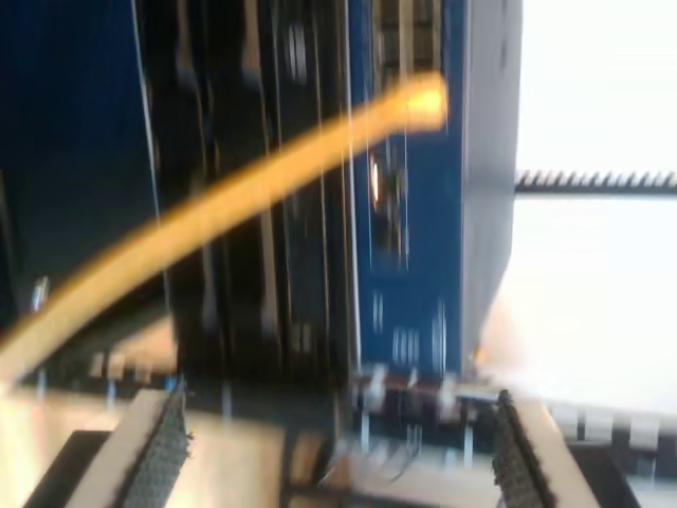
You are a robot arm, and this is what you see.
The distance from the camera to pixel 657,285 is 38 in.
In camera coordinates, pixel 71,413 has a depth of 14 in.
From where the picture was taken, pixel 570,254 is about 39 in away.
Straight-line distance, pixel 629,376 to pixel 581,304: 6 in.
